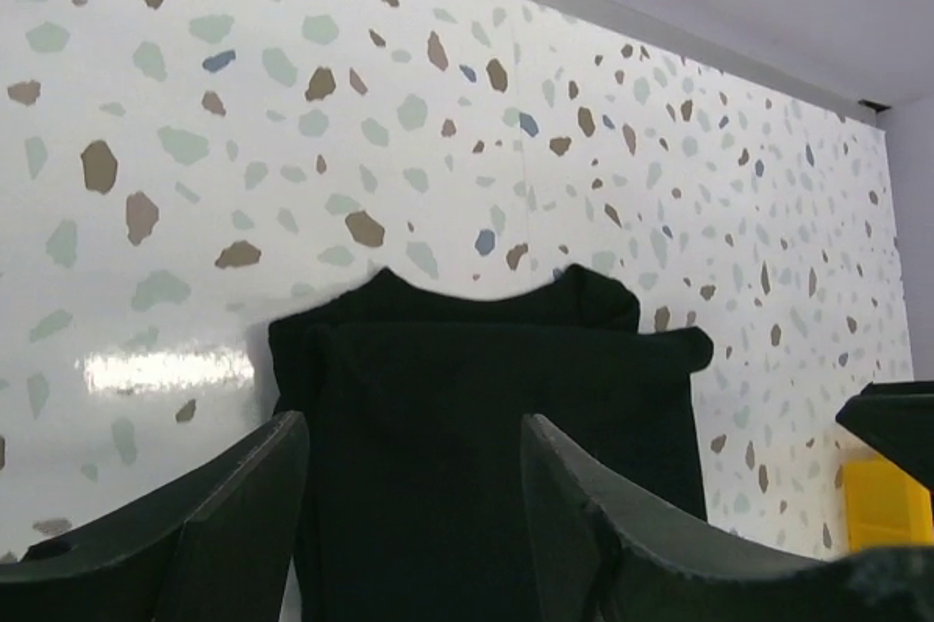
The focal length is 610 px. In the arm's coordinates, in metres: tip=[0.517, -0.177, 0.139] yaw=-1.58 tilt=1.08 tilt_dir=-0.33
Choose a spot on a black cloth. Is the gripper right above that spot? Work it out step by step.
Black cloth: at (413, 382)
Going straight down, the gripper lands at: (265, 421)
Gap right in the picture ≈ 0.052 m
Gap up in the picture ≈ 0.017 m
Picture right, in the arm's axes = (cos(yaw), sin(yaw)) = (cos(-1.58), sin(-1.58)) = (-0.009, -1.000)
Picture up, in the arm's axes = (-sin(yaw), cos(yaw)) = (1.000, -0.009)
Move = gap right · picture right + gap up · picture up = 0.052 · (-0.009, -1.000) + 0.017 · (1.000, -0.009) = (0.017, -0.052) m
Goal = tip + move = (0.517, -0.177) + (0.017, -0.052) = (0.534, -0.229) m
Length of the move = √(0.017² + (-0.052)²) = 0.055 m
Lined up (within 0.02 m)? 0.055 ≥ 0.02, so no
